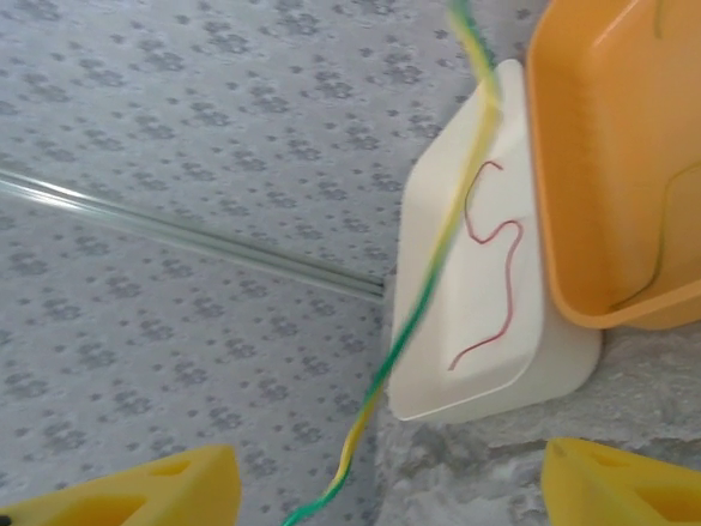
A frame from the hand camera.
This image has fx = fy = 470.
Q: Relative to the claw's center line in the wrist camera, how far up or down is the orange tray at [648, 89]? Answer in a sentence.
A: Looking through the wrist camera, the vertical separation between the gripper's forward line and the orange tray at [648, 89] is 5.7 centimetres up.
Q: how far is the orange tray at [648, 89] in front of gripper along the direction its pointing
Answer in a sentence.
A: For the fingertips to be even with the orange tray at [648, 89], the arm must advance 36.5 centimetres.
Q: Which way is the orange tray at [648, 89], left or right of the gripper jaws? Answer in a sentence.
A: For alignment with the orange tray at [648, 89], the direction of travel is right.
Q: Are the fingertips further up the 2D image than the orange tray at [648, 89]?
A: No.
